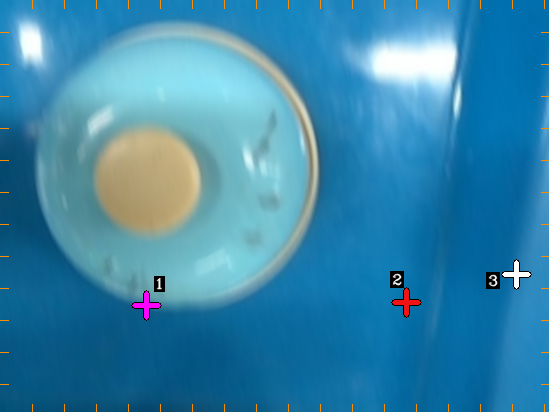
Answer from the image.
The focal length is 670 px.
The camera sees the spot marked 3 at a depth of 140 mm.
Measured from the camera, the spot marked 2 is 169 mm away.
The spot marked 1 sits 174 mm from the camera.
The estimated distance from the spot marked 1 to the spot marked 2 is 67 mm.
